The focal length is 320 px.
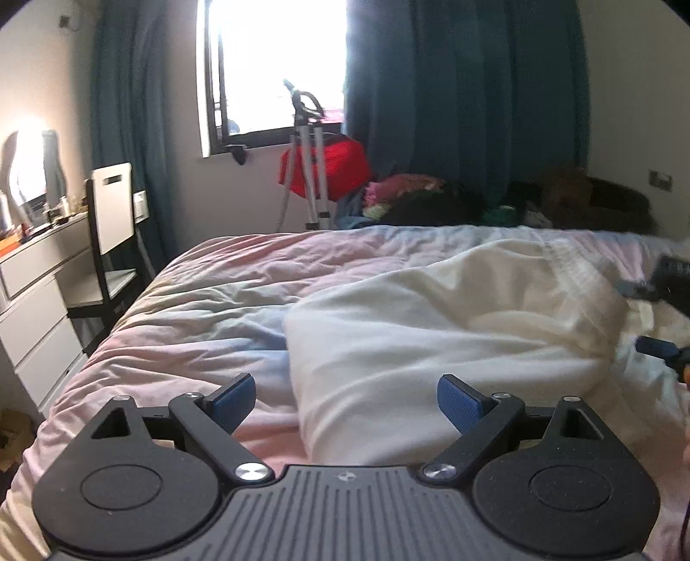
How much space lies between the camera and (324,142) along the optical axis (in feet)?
4.32

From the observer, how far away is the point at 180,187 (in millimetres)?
1626

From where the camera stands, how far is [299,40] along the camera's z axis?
1.36 m

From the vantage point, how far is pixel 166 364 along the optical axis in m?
0.35

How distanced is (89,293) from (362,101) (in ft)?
5.28

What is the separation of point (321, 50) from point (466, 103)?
851 mm

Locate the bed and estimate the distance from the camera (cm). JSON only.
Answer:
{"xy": [206, 303], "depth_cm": 49.1}

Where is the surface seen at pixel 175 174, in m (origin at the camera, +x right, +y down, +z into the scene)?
(-1.016, -0.724, 1.591)

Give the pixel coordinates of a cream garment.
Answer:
(432,328)

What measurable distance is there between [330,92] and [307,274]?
1.42 meters

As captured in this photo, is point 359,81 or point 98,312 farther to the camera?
point 359,81

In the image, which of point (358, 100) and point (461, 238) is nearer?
point (461, 238)

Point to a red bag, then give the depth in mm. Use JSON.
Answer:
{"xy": [336, 168], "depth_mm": 1332}

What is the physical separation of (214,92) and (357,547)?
2.06 m

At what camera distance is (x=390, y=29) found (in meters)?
1.22

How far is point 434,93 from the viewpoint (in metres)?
1.39

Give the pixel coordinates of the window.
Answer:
(276,69)

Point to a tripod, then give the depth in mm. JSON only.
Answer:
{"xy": [309, 159], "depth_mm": 1136}

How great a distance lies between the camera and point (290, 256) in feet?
2.12

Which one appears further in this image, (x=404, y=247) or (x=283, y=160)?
(x=283, y=160)

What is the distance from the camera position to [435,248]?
684 mm

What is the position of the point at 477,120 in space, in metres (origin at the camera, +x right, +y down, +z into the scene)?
(0.700, -0.965, 1.449)

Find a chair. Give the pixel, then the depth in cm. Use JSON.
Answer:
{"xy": [111, 233], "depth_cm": 107.8}
